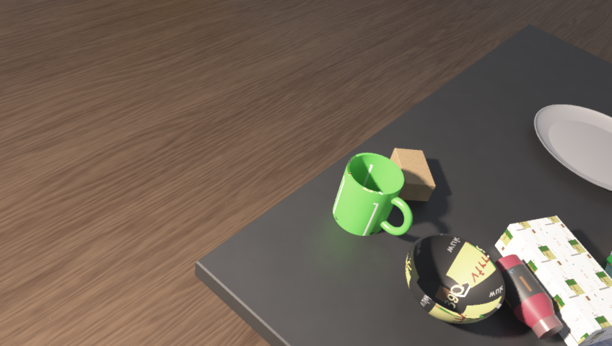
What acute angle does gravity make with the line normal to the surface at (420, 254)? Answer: Around 63 degrees
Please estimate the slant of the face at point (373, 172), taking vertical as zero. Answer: Around 0 degrees
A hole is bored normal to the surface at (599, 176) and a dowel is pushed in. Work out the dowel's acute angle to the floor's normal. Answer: Around 0 degrees
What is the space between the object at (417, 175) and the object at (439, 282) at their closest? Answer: Around 106 mm
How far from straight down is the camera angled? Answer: Around 47 degrees
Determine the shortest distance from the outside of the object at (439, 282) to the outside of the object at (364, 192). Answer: Around 23 mm
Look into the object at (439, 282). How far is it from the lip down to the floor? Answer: Around 52 mm
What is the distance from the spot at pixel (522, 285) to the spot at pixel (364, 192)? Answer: Around 210 mm
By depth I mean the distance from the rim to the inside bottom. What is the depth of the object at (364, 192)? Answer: Around 77 mm
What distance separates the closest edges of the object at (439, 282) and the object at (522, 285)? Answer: Around 25 mm
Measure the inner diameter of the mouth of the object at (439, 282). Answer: Around 106 mm
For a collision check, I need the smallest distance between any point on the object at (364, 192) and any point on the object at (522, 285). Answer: Around 108 mm
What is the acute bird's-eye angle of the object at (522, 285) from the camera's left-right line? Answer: Around 70 degrees
